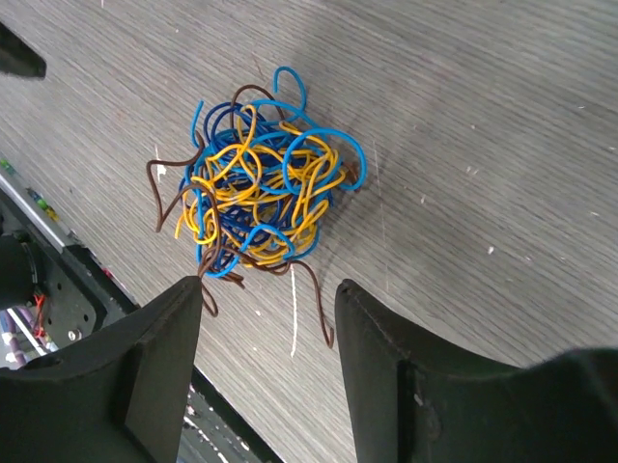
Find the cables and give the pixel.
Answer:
[266,188]

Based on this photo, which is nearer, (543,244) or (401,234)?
(543,244)

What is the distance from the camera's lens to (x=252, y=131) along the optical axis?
0.171m

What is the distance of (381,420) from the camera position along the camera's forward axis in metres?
0.086

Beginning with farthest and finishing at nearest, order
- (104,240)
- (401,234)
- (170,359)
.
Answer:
1. (104,240)
2. (401,234)
3. (170,359)

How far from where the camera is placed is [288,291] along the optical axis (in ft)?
0.754

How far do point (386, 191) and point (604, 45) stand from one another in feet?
0.301

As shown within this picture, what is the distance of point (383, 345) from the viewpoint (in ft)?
0.282

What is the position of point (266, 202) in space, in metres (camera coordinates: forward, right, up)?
(0.175, -0.018, 0.012)

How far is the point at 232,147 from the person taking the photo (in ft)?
0.573

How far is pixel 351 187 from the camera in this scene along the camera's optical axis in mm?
185

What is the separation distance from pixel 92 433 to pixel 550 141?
17.4 centimetres

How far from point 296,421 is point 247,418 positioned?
0.037 meters

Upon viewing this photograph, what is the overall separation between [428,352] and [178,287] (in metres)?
0.077

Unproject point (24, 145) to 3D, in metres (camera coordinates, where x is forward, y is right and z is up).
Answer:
(0.343, -0.248, 0.076)

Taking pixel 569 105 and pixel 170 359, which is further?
pixel 569 105

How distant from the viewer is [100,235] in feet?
1.005

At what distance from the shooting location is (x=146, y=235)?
0.281 m
